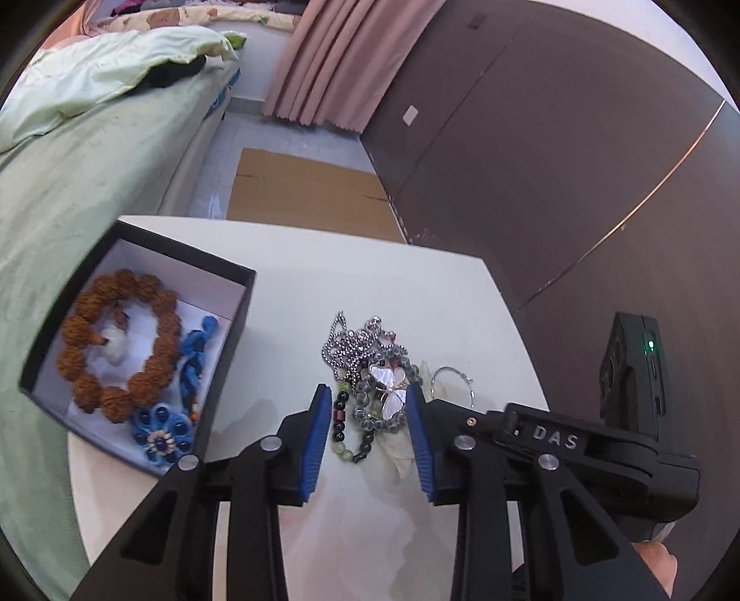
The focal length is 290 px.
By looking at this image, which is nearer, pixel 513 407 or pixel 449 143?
pixel 513 407

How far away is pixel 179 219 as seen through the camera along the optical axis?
0.673 feet

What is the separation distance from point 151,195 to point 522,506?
18.21 inches

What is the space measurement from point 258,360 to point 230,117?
5.339 ft

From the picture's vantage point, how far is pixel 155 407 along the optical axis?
4.49 inches

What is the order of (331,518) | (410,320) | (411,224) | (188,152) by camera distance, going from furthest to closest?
(411,224) → (188,152) → (410,320) → (331,518)

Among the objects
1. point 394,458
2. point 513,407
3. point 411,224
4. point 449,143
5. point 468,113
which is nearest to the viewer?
point 513,407

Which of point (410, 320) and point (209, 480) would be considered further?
point (410, 320)

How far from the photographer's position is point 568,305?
1.842 ft

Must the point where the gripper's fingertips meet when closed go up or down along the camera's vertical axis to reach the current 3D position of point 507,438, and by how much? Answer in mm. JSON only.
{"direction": "down", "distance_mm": 21}

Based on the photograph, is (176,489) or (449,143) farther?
(449,143)

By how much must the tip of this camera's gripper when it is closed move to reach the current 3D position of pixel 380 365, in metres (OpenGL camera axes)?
(0.009, -0.002, -0.082)

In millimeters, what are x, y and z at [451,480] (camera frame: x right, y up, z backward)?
(22, -45, -66)

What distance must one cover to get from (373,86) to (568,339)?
152.3 cm

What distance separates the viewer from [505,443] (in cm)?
10.9

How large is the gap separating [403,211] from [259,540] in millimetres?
1233

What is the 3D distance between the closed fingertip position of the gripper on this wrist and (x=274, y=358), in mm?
88

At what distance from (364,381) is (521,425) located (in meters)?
0.116

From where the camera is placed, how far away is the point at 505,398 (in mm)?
268

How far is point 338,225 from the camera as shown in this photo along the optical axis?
1002mm

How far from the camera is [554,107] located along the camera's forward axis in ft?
1.669

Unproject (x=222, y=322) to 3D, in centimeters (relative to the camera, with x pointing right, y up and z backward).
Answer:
(-10.2, -0.4, -17.8)

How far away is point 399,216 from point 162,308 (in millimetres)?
1155

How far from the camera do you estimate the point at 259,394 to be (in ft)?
0.560

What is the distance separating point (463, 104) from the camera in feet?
2.666

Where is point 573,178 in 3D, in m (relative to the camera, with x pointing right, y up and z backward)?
(0.514, 0.349, -0.518)

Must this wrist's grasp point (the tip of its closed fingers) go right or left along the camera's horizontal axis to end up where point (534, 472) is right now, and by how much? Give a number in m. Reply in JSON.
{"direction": "right", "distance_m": 0.046}
